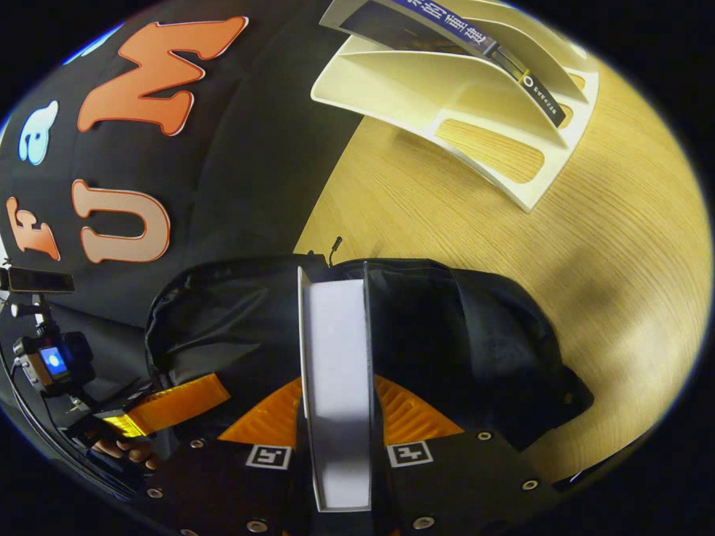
1. depth of the spot at pixel (158, 266)
About 59.1 cm
2. Which one is farther, camera-wise: the spot at pixel (530, 315) or the spot at pixel (317, 114)?
The spot at pixel (317, 114)
3. the depth at the spot at pixel (299, 101)?
About 42.4 cm
4. Which one is less deep in the scene, the spot at pixel (199, 147) or the spot at pixel (240, 155)?
The spot at pixel (199, 147)
